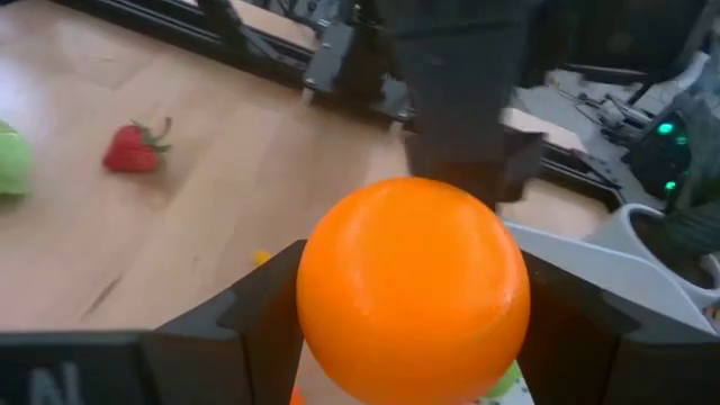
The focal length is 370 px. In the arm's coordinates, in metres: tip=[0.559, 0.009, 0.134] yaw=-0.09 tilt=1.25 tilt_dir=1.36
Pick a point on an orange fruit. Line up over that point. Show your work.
Orange fruit: at (413, 288)
Spot straight below the gripper: below the image
Error right in the image ≈ -0.010 m
Error up in the image ≈ -0.031 m (measured parallel to the ground, though from here the point appears above the landing spot)
Image right, in the arm's axes = (cos(yaw), sin(yaw)) = (cos(-0.09), sin(-0.09)) = (0.996, -0.090)
Image up, in the arm's axes = (-sin(yaw), cos(yaw)) = (0.090, 0.996)
Move = error right * image right + error up * image up = -0.010 * (0.996, -0.090) + (-0.031) * (0.090, 0.996) = (-0.013, -0.030) m
New position = tip + move = (0.559, 0.009) + (-0.013, -0.030) = (0.546, -0.021) m
Distance to move = sqrt((-0.013)^2 + (-0.030)^2) = 0.033 m
Already lined up (within 0.02 m)? 0.033 >= 0.02, so no
